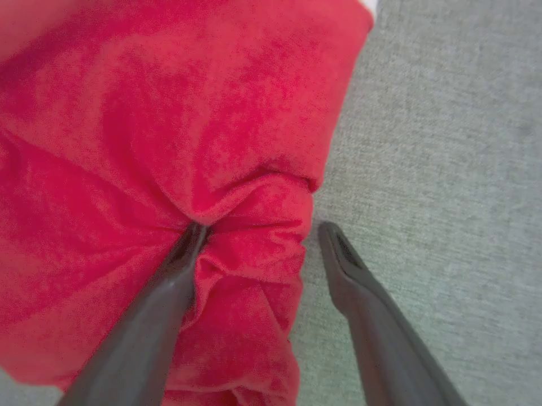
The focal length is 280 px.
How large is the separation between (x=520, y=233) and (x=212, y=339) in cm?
11.1

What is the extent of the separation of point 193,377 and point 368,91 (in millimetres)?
116

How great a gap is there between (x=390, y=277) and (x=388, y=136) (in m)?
0.049

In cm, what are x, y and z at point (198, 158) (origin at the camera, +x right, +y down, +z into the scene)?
(-2.3, -1.4, 8.6)

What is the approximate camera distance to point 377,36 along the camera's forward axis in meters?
0.101

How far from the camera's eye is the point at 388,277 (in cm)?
9.9

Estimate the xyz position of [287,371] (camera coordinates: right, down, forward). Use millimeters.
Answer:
(6, 57, 94)

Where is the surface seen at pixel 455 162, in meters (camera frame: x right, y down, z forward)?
(0.063, -0.014, 0.099)

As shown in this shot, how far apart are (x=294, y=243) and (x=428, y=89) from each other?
0.072 metres

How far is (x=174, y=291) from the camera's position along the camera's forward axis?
0.240 ft

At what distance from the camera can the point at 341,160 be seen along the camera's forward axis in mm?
100

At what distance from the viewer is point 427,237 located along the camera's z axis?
0.099 m

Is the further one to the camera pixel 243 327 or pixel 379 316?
pixel 243 327

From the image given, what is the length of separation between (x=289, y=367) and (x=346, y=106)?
0.092 meters

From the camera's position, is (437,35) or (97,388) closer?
(97,388)

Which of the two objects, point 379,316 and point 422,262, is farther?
point 422,262

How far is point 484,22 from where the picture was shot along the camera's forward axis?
0.100m

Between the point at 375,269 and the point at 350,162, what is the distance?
38 mm

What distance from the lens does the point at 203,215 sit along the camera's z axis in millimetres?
87

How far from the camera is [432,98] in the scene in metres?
0.100

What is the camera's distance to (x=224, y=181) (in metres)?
0.089
